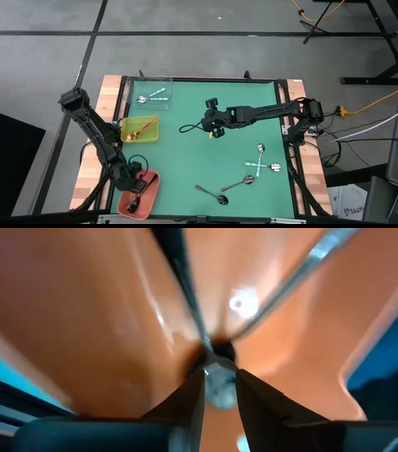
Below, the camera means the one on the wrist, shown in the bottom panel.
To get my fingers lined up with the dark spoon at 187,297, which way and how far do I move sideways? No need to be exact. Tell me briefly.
Something like 0.02 meters left.
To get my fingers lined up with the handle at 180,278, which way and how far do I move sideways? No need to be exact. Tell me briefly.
Something like 0.02 meters left.
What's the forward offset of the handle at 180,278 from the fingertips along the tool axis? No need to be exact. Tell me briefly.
Something like 0.03 meters.
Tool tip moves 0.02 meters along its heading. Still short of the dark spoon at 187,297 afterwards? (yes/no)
yes
